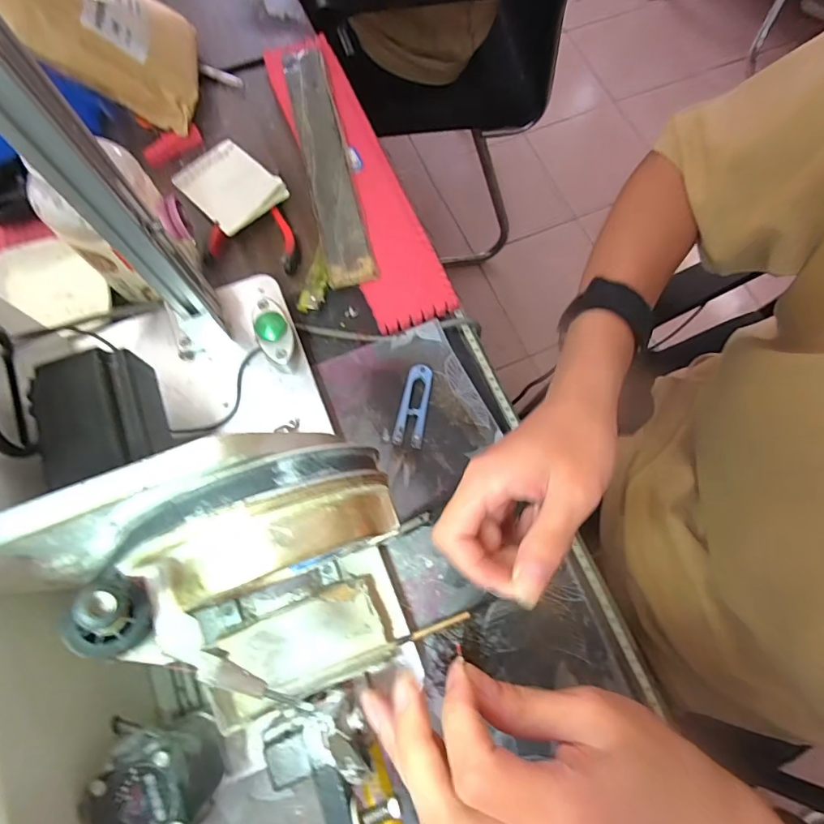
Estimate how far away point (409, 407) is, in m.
0.395
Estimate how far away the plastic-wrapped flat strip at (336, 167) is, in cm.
45.1
